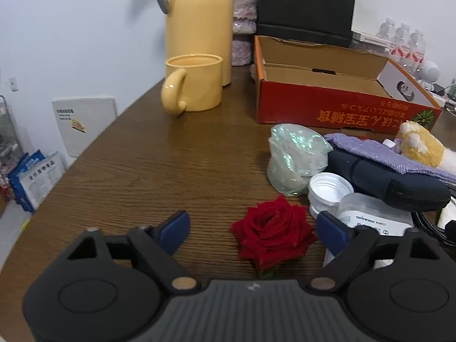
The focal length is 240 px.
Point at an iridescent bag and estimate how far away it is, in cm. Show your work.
Position in the image: (295, 158)
Edges: (270, 152), (324, 170)
Apparent size = √((324 − 270)² + (170 − 152)²) = 57 px
True size ≈ 5.3 cm
Distance from the camera = focal length × true size / apparent size = 240 × 5.3 / 57 = 22.3 cm
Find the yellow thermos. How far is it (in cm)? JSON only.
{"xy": [200, 18], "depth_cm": 36.3}
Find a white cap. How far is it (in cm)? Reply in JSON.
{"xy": [330, 190], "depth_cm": 19.5}
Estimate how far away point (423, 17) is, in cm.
55.1
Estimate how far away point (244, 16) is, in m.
0.536
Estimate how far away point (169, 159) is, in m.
0.260
